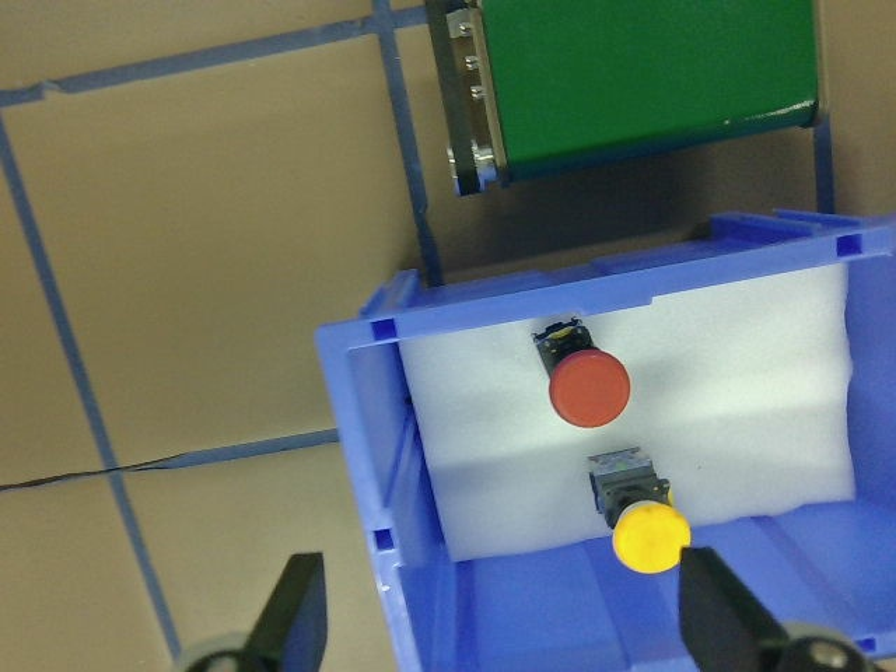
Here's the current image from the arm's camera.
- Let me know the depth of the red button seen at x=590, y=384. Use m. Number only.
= 0.306
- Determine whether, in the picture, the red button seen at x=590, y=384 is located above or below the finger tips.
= above
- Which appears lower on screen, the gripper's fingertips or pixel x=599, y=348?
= the gripper's fingertips
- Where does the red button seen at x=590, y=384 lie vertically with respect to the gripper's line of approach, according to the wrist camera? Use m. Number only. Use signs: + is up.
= +0.019
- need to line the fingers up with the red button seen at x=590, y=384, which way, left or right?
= right
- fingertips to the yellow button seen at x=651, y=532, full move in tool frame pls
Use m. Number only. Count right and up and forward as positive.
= +0.088, -0.058, +0.160
